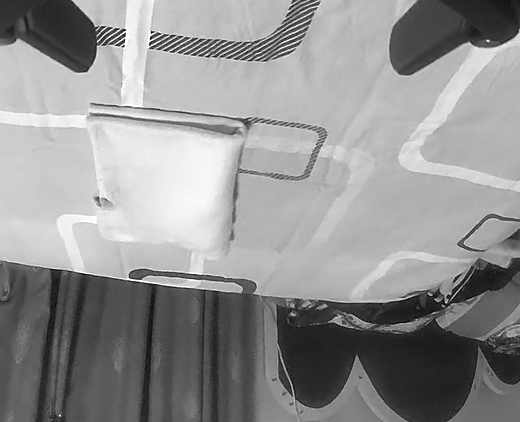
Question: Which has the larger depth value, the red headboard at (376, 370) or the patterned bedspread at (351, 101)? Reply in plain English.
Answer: The red headboard sits farther back.

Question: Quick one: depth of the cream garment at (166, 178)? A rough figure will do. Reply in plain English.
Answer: Maybe 2 feet.

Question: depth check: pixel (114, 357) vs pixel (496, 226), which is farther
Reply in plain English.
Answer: Pixel (114, 357) is further.

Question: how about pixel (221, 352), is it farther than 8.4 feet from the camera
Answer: No.

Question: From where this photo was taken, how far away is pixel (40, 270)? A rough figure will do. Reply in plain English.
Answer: About 5 feet from the camera.

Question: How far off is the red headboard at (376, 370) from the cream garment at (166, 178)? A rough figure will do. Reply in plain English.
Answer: Approximately 5 feet.

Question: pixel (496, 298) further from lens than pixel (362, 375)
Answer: No.

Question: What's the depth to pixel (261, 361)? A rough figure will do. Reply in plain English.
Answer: Roughly 6 feet.

